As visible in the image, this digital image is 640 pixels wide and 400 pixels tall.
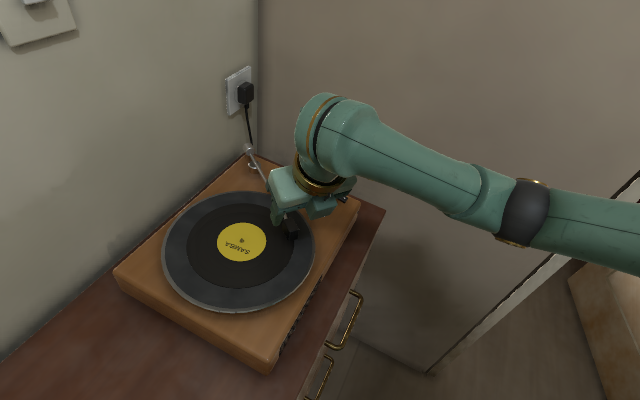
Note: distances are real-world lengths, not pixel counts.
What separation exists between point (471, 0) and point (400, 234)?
547 mm

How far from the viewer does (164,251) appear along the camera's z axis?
53.1 cm

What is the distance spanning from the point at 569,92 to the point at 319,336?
0.562 meters

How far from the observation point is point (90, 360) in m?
0.475

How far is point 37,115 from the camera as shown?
39.1 centimetres

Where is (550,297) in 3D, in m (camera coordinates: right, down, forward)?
(1.108, 0.469, 1.621)

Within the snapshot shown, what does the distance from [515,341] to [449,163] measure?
1396 millimetres

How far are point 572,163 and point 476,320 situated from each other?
1.811ft

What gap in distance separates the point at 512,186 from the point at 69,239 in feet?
2.053

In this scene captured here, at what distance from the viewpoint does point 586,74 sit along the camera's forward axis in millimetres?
518

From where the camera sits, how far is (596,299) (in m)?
1.487

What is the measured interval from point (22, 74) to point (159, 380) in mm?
412

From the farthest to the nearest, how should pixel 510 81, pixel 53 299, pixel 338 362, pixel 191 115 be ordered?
1. pixel 338 362
2. pixel 191 115
3. pixel 510 81
4. pixel 53 299

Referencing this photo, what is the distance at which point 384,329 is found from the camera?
1217 millimetres

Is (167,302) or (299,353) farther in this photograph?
(299,353)

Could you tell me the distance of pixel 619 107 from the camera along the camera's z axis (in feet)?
1.722

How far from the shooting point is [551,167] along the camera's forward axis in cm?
62.4

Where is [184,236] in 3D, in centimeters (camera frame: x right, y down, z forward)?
(-22.3, 6.0, 55.6)

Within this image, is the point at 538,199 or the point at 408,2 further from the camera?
the point at 408,2

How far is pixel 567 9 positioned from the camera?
0.482 m

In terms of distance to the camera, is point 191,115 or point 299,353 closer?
point 299,353

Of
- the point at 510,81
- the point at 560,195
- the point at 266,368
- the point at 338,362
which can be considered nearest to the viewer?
the point at 560,195

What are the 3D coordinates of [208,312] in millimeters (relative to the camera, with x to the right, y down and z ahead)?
(-161, 162, 485)
